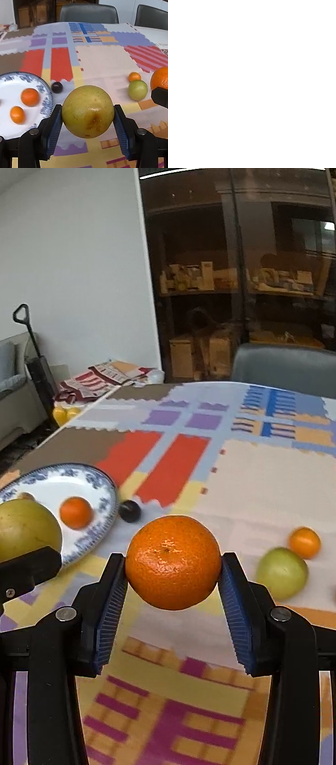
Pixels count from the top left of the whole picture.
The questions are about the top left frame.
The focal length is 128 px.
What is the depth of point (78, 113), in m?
0.10
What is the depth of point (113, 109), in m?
0.11
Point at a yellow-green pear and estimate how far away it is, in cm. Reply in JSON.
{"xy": [87, 111], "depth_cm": 9.3}
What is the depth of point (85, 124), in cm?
9.2
